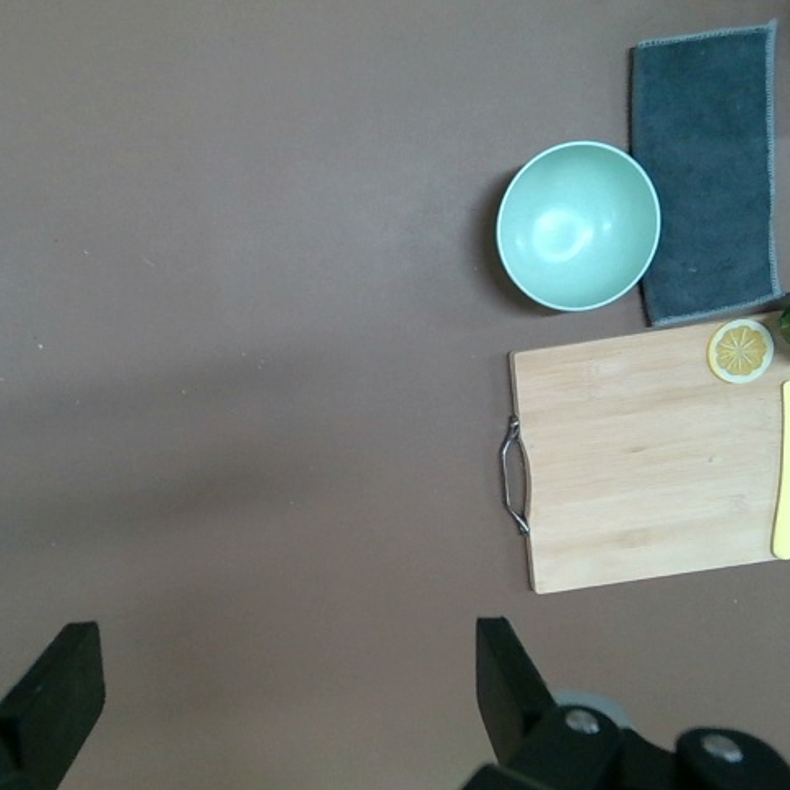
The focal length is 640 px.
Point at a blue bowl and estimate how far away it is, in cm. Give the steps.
Location: (580, 218)
Edges: (578, 142), (578, 310)
Apparent size = 310 - 142 = 168 px
Actual size ≈ 13.5 cm
Distance = focal length · actual size / apparent size = 640 · 13.5 / 168 = 51.4 cm
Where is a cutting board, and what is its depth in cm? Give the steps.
Location: (652, 456)
Edges: (674, 327), (705, 567)
Apparent size = √((705 - 674)² + (567 - 327)²) = 242 px
Actual size ≈ 23.6 cm
Distance = focal length · actual size / apparent size = 640 · 23.6 / 242 = 62.4 cm
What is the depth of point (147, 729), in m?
0.642
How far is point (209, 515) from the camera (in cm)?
60.5
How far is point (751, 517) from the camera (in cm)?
60.1
